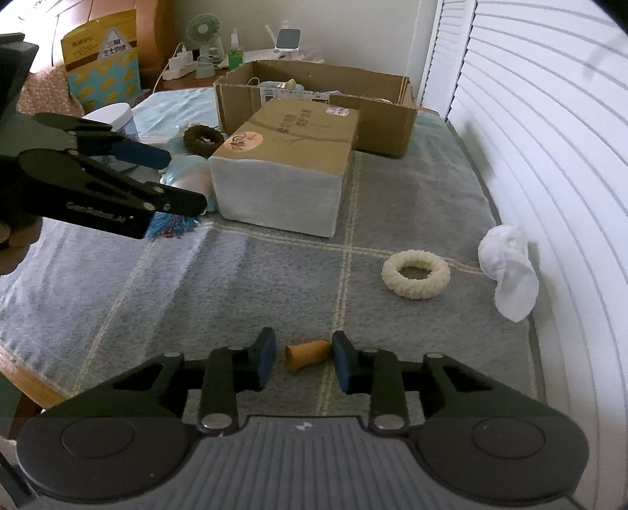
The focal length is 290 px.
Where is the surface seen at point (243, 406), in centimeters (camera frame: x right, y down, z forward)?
(-3.2, 7.3, 14.2)

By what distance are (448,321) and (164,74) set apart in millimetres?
987

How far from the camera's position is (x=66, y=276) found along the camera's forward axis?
18.9cm

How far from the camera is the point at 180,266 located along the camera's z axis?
0.655 feet

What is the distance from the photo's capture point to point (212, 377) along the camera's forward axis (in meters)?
0.08

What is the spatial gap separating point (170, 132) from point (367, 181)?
274 millimetres

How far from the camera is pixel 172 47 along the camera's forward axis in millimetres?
718

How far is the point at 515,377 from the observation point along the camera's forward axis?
0.489 ft

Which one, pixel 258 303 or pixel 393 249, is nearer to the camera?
pixel 258 303

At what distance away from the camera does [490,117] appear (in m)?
0.29

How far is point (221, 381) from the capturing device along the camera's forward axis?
0.243 ft

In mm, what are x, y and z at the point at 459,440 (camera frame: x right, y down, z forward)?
(31, 34, 45)

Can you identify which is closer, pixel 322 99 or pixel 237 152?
pixel 237 152

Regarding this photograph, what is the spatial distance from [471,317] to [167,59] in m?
1.07

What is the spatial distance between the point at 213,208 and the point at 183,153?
99 millimetres

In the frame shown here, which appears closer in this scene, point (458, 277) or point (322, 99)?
point (458, 277)

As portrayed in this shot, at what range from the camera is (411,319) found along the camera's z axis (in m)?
0.18

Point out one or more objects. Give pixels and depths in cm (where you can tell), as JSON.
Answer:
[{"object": "white cloth", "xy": [510, 270], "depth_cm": 17.2}, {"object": "grey blanket", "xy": [274, 283], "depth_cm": 19.4}, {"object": "fan", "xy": [204, 29], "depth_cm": 58.7}, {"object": "cream knitted ring", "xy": [415, 273]}, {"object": "open cardboard box", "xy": [386, 125], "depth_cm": 26.9}]
